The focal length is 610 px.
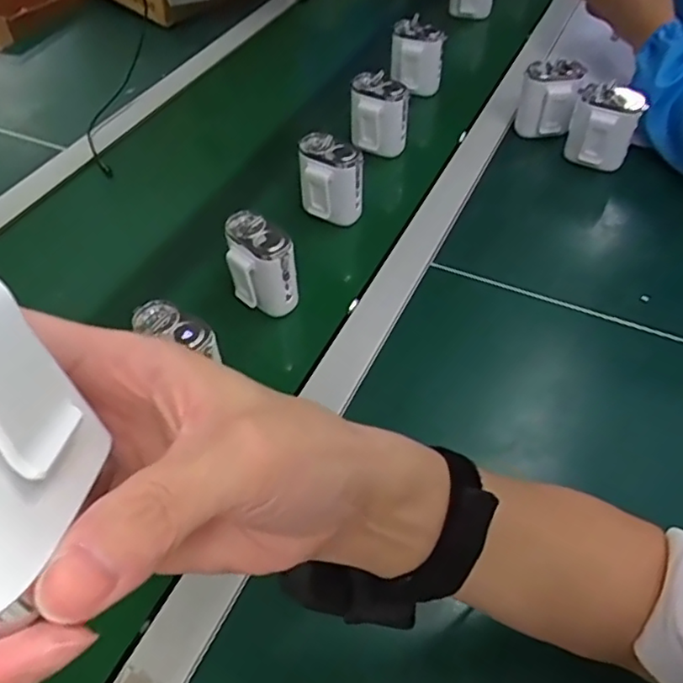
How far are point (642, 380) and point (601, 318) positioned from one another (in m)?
0.076

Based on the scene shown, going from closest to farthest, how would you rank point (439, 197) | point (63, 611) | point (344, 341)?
point (63, 611) < point (439, 197) < point (344, 341)

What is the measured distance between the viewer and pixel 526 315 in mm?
605

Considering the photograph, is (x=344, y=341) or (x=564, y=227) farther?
(x=344, y=341)

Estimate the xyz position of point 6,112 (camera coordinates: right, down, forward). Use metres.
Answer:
(-0.495, -0.338, 0.903)

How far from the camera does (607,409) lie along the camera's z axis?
0.623 meters

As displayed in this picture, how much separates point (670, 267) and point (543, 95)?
0.807 ft

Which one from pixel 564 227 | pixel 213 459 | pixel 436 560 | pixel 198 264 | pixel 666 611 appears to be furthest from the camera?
pixel 564 227

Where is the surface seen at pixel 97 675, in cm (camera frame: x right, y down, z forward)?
(-13.3, 18.2, 33.2)

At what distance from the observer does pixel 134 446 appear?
19.6cm

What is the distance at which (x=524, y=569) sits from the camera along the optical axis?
0.279m

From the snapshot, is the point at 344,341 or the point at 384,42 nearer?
the point at 384,42

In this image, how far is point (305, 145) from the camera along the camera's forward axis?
633mm

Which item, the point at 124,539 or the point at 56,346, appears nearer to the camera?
the point at 124,539

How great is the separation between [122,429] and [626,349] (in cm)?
51.0

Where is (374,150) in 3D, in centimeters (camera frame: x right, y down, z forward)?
(4.1, -23.3, 74.8)

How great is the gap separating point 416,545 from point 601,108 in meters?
0.585

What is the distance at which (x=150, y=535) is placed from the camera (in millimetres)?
151

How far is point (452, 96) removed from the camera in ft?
3.796

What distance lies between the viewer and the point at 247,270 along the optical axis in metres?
0.546

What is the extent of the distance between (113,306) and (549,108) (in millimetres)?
541

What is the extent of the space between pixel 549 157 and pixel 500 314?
24.1 cm

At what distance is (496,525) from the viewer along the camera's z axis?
0.895ft
